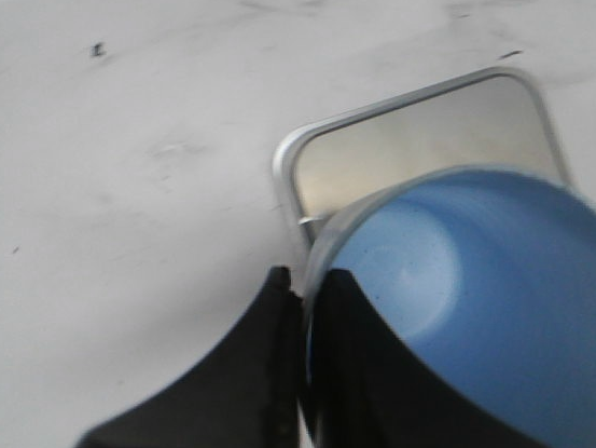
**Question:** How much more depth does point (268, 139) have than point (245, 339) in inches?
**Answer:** That's about 7.9 inches.

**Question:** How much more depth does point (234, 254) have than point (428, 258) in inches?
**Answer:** That's about 3.6 inches.

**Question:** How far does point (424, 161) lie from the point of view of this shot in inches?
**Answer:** Point (424, 161) sits about 10.2 inches away.

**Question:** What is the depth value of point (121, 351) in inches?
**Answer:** I'd estimate 11.0 inches.

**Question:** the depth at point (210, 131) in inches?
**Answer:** I'd estimate 11.4 inches.

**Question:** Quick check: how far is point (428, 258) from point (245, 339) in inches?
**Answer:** Close to 4.7 inches.

